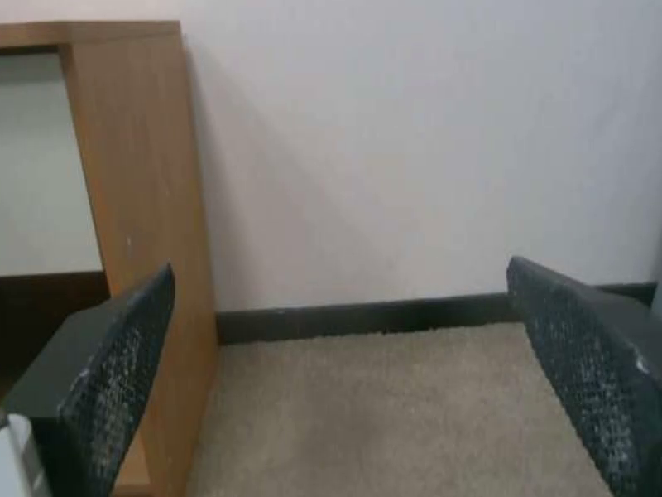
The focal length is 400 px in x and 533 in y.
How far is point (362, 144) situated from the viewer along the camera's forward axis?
728mm

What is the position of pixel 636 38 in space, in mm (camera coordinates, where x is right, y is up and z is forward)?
(523, 270, 722)

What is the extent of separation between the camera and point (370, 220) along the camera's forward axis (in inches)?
30.55

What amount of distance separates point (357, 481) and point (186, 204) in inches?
16.00

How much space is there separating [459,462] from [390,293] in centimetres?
29.2

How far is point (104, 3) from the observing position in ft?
1.986

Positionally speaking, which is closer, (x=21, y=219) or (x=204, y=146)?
(x=21, y=219)

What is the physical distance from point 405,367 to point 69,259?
579 mm

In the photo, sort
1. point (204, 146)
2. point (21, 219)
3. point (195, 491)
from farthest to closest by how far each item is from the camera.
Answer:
point (204, 146)
point (195, 491)
point (21, 219)

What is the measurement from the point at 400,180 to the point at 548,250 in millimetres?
338

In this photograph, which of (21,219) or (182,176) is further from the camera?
(182,176)

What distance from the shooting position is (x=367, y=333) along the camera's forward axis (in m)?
0.839

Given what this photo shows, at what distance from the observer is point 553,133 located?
0.761m

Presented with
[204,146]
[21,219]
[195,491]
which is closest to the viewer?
[21,219]

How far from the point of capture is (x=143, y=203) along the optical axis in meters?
0.452

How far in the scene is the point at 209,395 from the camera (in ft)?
2.287

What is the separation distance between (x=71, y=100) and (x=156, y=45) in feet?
0.686

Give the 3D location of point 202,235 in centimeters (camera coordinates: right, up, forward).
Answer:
(-22.8, 1.7, 69.7)

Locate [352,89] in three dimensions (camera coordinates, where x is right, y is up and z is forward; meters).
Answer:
(0.035, 0.204, 0.694)

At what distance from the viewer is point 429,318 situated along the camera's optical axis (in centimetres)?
84.7

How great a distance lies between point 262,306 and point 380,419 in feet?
0.952

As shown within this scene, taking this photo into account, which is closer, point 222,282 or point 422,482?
point 422,482

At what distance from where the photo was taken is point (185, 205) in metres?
0.612
